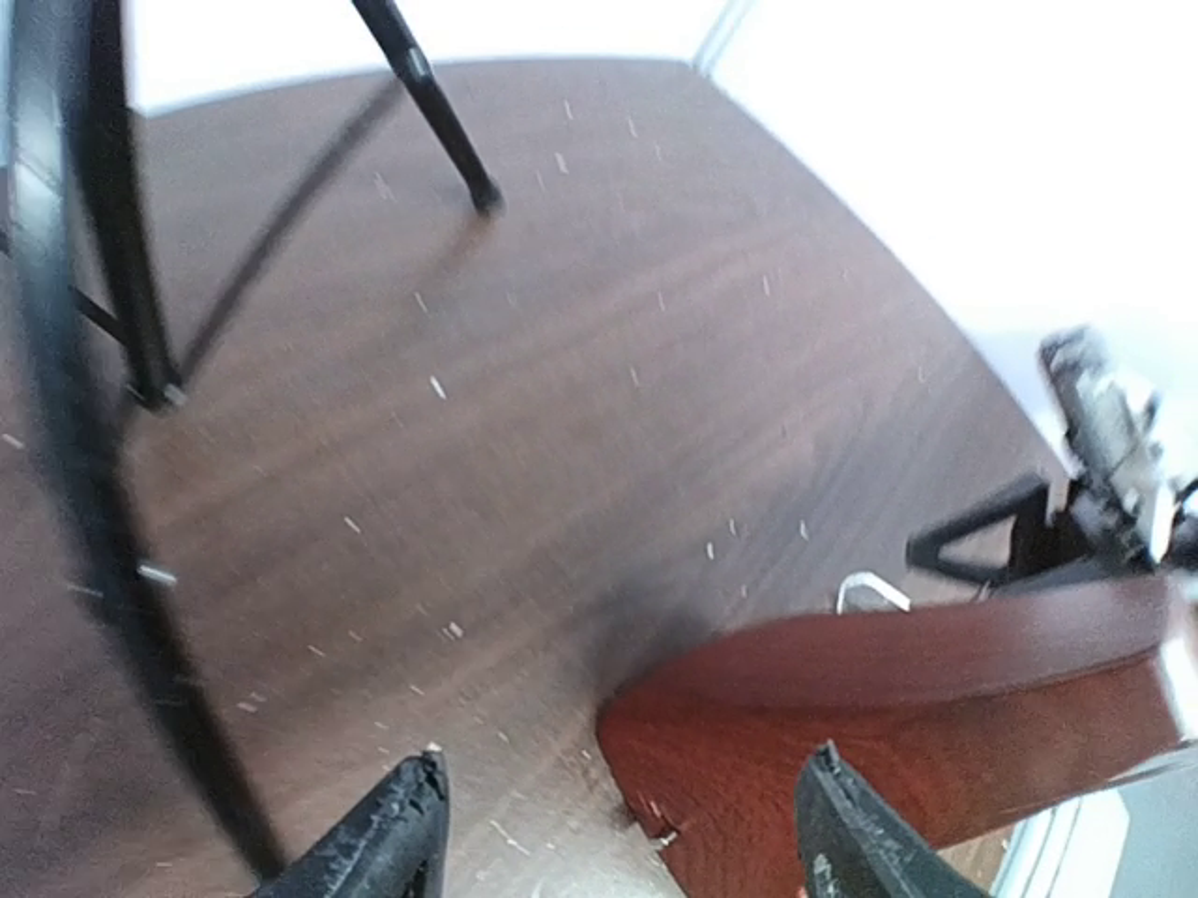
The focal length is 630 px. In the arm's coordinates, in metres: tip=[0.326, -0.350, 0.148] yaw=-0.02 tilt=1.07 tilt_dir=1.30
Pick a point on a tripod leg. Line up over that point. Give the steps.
Tripod leg: at (442, 122)
Going straight down, the gripper lands at: (465, 805)
Error right in the picture ~ -0.067 m
Error up in the picture ~ 0.253 m
Picture right, in the arm's axes = (cos(yaw), sin(yaw)) = (cos(-0.02), sin(-0.02)) = (1.000, -0.020)
Picture up, in the arm's axes = (-sin(yaw), cos(yaw)) = (0.020, 1.000)
Move = error right * picture right + error up * picture up = -0.067 * (1.000, -0.020) + 0.253 * (0.020, 1.000) = (-0.062, 0.254) m
Goal = tip + move = (0.326, -0.350) + (-0.062, 0.254) = (0.264, -0.096) m
Length of the move = sqrt((-0.062)**2 + 0.254**2) = 0.261 m
Lined up before the move (within 0.02 m)? 0.261 >= 0.02, so no
